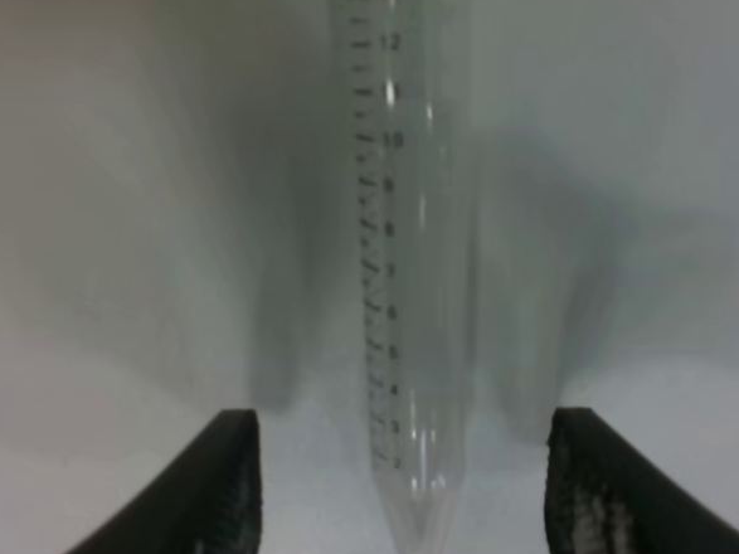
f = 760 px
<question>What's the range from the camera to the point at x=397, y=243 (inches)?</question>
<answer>Around 5.1 inches.</answer>
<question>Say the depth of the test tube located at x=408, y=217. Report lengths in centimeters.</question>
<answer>Around 12.8 centimeters.</answer>
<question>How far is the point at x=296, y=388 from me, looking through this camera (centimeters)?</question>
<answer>Around 13.9 centimeters.</answer>
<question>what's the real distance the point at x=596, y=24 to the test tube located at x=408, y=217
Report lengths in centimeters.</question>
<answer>Around 4.2 centimeters.</answer>
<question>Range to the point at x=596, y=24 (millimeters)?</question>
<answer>Around 121 millimeters.</answer>
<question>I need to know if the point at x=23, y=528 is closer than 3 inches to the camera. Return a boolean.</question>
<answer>False</answer>
